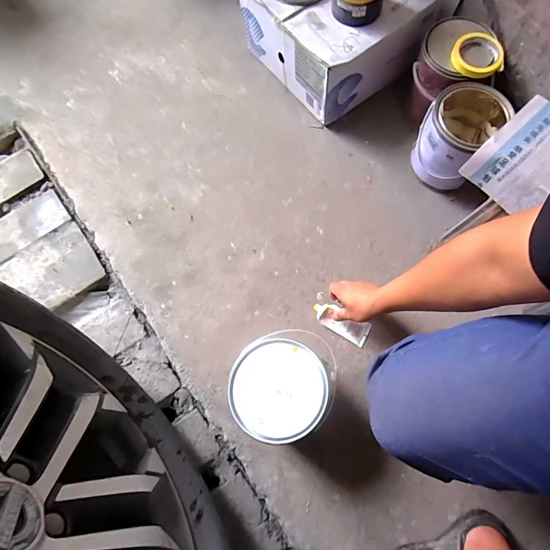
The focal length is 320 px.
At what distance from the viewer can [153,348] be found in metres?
0.734

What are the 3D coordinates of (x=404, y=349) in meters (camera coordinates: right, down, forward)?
(0.165, 0.094, 0.390)

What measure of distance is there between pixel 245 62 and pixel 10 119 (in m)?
0.634

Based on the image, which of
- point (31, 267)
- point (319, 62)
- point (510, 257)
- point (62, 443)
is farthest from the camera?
point (31, 267)

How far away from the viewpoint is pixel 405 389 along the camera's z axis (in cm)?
34.6

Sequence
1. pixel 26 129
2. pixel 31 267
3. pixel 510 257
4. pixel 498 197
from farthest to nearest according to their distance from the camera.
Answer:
pixel 26 129 → pixel 31 267 → pixel 498 197 → pixel 510 257

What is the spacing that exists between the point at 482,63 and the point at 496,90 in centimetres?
6.6

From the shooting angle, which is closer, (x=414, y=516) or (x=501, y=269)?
(x=501, y=269)

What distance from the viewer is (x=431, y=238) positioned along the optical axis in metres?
0.703

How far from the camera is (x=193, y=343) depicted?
0.692 m

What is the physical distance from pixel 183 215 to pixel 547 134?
2.364 feet

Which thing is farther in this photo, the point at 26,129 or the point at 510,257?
the point at 26,129

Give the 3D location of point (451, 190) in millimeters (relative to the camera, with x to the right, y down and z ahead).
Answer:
(417, -198, 724)

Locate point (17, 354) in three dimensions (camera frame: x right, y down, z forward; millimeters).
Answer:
(-345, 110, 473)

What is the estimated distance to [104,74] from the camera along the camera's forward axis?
938 mm

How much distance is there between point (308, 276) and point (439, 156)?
0.369 metres

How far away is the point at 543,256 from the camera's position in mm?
258

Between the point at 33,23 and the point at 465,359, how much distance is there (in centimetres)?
134.5

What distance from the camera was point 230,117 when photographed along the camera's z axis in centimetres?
85.5

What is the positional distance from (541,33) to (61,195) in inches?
43.33

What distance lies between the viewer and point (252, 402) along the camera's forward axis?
0.492m

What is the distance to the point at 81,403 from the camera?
49.8 centimetres

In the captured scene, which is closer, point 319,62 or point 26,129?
point 319,62
